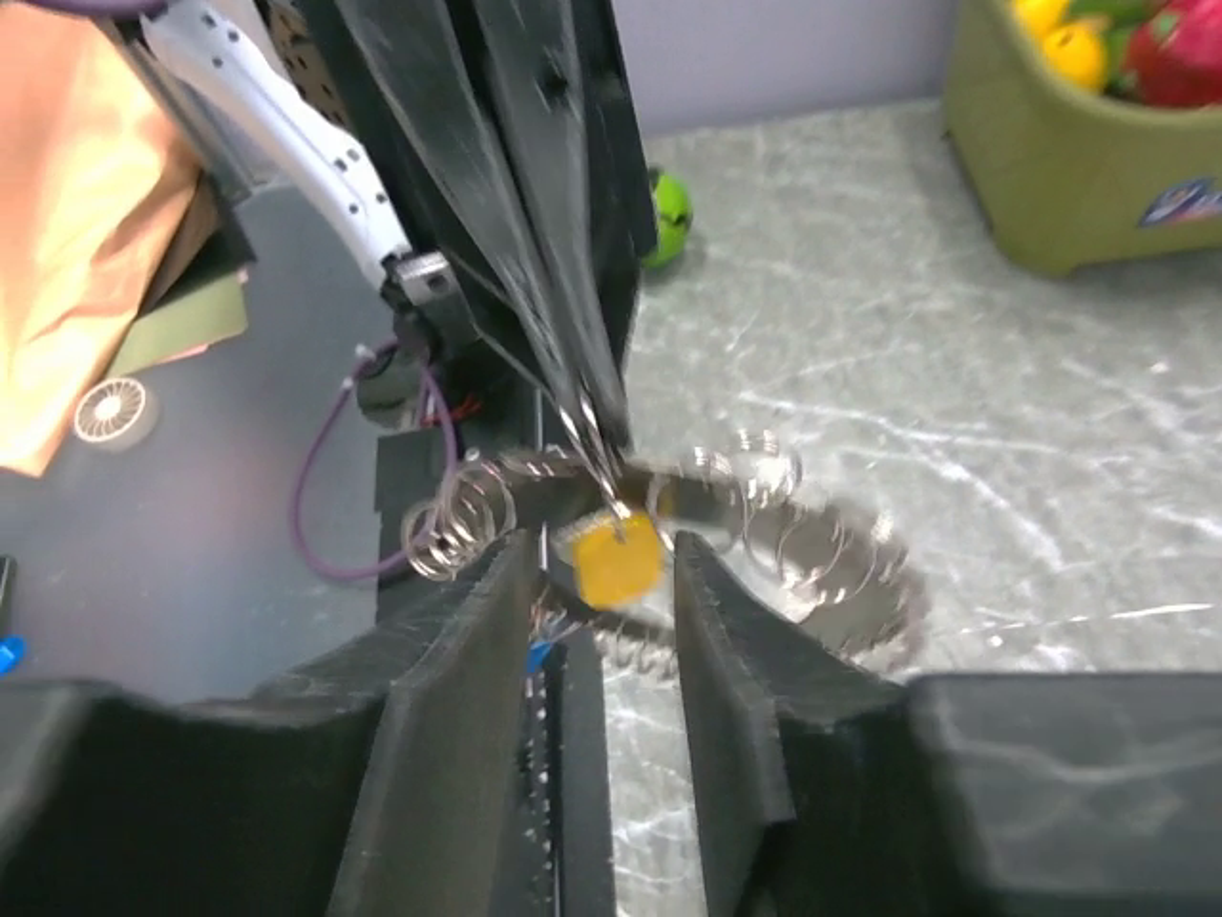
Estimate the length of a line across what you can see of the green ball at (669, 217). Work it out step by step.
Actual size: about 6.7 cm
Opposite edges: (666, 262), (672, 176)
Apparent size = sqrt((672 - 666)^2 + (262 - 176)^2) = 86 px
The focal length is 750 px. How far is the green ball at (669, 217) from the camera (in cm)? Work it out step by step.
Depth = focal length * actual size / apparent size = 750 * 6.7 / 86 = 58.4 cm
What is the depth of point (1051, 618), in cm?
48.1
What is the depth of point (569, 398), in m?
0.166
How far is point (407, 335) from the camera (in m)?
0.512
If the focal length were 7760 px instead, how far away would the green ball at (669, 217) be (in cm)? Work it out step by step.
Depth = focal length * actual size / apparent size = 7760 * 6.7 / 86 = 604.6 cm
